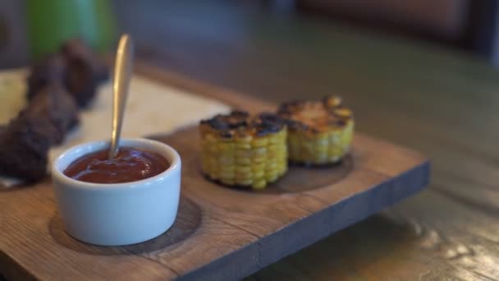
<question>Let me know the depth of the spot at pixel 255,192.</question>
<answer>57.5 centimeters</answer>
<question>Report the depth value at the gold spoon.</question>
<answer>58.3 centimeters</answer>
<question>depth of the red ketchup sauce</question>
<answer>51.3 centimeters</answer>
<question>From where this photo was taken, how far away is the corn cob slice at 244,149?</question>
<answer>57.4 centimeters</answer>
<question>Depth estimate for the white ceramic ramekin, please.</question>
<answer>49.7 centimeters</answer>
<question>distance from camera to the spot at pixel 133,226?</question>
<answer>50.7 centimeters</answer>
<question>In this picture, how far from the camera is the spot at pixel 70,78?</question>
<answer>73.2 centimeters</answer>
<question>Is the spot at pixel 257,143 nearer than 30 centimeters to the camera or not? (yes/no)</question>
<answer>no</answer>
